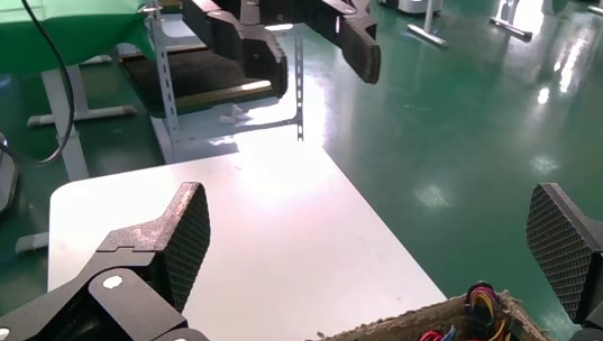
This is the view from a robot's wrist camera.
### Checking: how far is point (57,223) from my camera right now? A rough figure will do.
94 cm.

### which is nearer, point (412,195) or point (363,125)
Point (412,195).

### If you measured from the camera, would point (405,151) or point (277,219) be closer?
Point (277,219).

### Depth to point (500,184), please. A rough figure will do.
223 cm.

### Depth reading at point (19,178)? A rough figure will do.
221 cm.

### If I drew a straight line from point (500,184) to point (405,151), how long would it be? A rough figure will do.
49 cm.

